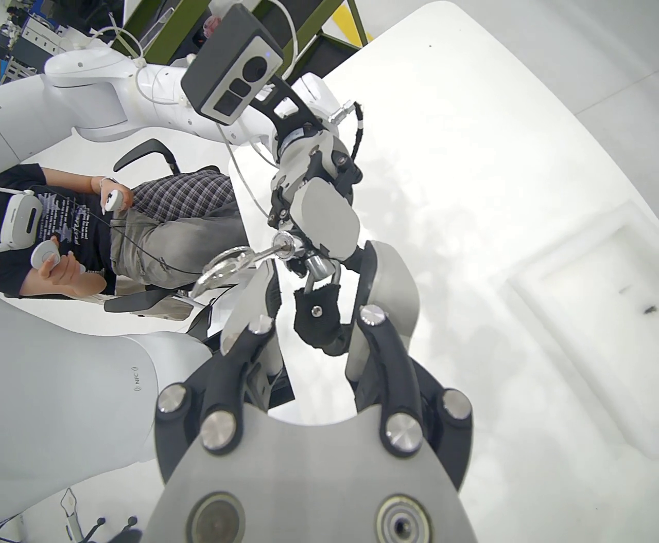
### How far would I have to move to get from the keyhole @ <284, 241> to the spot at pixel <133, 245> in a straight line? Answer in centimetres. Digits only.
84.3

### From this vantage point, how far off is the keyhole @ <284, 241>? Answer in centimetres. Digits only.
16.3

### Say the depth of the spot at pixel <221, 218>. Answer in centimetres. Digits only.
76.1

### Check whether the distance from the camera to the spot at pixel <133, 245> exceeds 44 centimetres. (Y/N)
Y

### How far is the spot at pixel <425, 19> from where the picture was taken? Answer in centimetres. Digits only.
45.2

